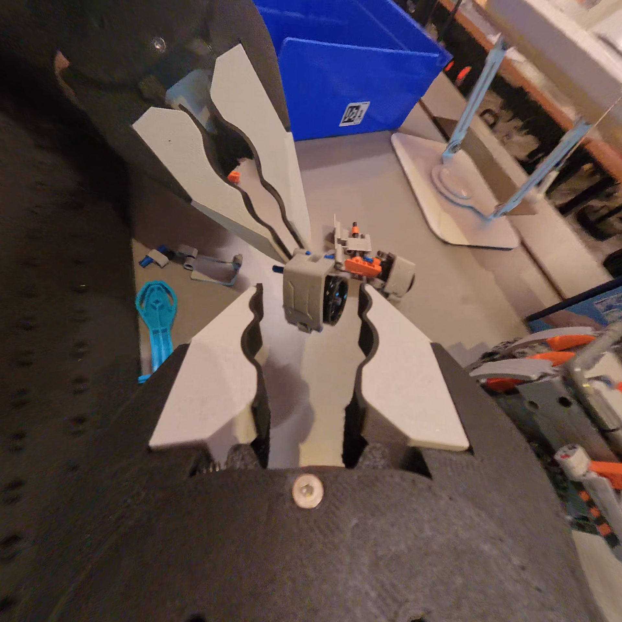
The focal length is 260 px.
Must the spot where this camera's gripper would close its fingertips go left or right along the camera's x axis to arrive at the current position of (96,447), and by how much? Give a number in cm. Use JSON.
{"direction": "left", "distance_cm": 5.0}

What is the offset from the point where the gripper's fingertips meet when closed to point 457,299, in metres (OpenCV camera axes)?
(0.170, 0.001, 0.151)

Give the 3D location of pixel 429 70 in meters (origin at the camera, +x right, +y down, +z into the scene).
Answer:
(0.160, -0.325, 0.353)

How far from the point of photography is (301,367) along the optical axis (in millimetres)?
210

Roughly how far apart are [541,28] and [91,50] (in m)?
0.371

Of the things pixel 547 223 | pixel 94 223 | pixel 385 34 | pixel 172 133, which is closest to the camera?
pixel 172 133

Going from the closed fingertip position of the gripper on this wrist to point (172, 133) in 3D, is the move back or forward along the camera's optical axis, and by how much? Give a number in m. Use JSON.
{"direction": "back", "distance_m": 0.025}

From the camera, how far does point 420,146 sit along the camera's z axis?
0.433 m

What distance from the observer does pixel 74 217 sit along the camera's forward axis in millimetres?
186

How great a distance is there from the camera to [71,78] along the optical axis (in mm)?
117

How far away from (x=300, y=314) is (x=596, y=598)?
1.056 ft

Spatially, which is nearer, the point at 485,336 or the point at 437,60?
the point at 485,336

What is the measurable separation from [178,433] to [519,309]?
0.401m

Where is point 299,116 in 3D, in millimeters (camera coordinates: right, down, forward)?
(-13, -228, 306)

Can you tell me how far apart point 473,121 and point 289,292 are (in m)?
0.691

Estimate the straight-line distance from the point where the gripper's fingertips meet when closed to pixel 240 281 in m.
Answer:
0.097

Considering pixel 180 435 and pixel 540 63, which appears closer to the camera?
pixel 180 435

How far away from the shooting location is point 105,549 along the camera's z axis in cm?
4.4

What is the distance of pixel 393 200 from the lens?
0.349 meters

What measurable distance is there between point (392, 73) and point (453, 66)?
2494mm

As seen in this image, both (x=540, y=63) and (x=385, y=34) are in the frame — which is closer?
(x=540, y=63)

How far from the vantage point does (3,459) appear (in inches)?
4.84

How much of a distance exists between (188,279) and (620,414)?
0.275 m

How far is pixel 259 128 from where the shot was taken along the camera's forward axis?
0.131 meters

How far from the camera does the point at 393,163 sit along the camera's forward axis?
0.391 metres

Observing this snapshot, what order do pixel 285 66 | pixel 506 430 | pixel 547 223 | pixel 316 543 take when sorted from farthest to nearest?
pixel 547 223 → pixel 285 66 → pixel 506 430 → pixel 316 543

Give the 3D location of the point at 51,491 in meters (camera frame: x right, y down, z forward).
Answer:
(-0.123, 0.085, 0.123)
